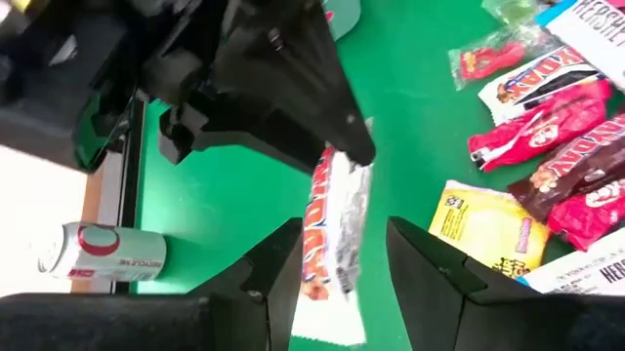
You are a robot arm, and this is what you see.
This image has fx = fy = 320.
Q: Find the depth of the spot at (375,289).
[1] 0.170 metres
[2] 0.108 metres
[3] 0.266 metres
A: [3]
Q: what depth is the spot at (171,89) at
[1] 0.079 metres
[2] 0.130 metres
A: [2]
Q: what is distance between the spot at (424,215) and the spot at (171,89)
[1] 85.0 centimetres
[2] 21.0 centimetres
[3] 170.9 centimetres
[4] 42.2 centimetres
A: [2]
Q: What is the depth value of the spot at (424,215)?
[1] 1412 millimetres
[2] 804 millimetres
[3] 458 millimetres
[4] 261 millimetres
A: [4]
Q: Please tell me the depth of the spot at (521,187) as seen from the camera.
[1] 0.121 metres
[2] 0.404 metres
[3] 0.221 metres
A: [3]
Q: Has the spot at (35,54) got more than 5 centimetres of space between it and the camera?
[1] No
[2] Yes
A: [2]
